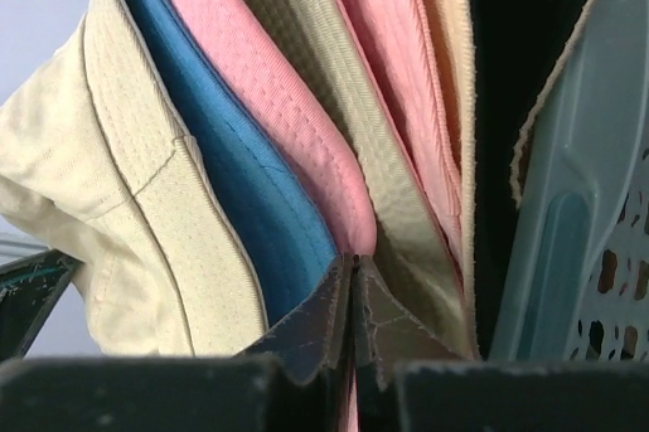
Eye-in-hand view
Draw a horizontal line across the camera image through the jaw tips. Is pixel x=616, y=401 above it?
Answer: no
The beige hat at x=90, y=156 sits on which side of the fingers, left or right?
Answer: left
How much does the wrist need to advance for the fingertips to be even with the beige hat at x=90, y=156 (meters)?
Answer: 0.036
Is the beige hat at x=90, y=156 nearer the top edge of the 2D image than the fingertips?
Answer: yes
